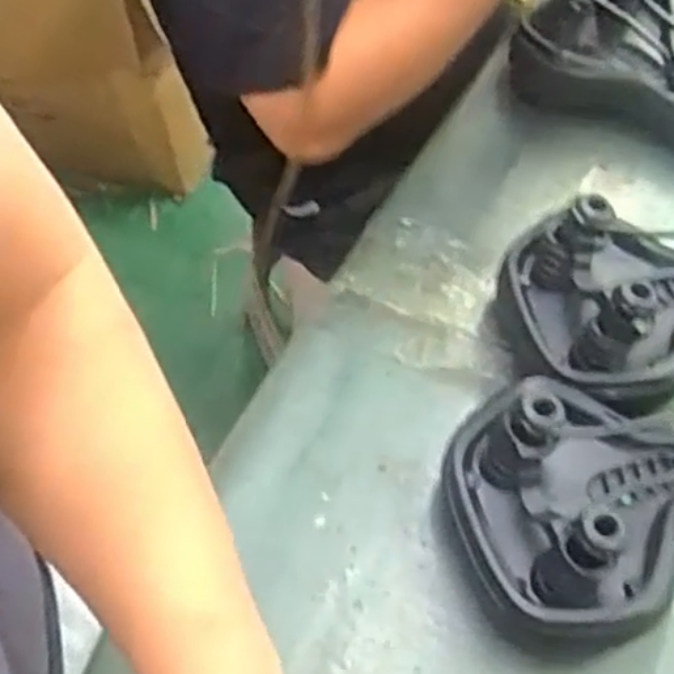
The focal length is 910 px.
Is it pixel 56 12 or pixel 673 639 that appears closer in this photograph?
pixel 673 639

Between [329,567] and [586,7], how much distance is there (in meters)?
0.600

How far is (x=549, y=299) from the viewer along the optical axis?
2.399ft

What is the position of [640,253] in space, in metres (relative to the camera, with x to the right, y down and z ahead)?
(0.249, -0.069, 0.729)

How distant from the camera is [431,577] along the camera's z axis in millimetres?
643

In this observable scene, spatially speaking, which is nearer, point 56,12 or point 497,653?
point 497,653

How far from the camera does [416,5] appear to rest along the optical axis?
2.565 feet

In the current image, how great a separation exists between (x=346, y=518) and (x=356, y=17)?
1.375ft

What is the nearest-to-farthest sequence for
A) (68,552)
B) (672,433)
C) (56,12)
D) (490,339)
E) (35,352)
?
(35,352)
(68,552)
(672,433)
(490,339)
(56,12)

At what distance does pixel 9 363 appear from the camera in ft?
1.091

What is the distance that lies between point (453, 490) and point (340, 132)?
357 mm

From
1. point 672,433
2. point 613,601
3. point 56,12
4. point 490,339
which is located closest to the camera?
point 613,601

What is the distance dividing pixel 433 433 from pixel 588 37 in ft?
1.536

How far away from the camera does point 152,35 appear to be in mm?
1609

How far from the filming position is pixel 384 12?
78.0 centimetres

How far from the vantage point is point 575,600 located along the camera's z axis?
569mm

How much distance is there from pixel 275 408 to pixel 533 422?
0.221m

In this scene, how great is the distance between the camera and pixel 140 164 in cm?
188.2

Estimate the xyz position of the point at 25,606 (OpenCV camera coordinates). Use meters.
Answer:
(-0.160, 0.139, 0.477)

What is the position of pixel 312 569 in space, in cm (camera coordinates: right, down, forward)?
(-1.8, 16.7, 64.7)

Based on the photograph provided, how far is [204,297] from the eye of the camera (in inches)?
70.84

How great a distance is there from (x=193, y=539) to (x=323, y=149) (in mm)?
533
